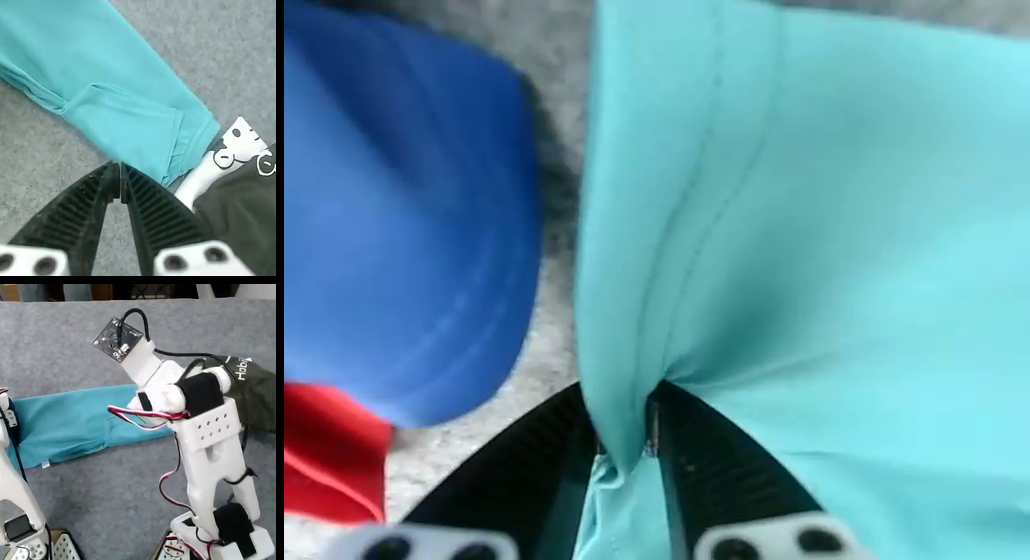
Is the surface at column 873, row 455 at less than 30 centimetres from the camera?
yep
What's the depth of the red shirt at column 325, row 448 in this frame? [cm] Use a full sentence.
The red shirt at column 325, row 448 is at a depth of 11.1 centimetres.
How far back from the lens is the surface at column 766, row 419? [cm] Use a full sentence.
The camera is separated from the surface at column 766, row 419 by 12.7 centimetres.
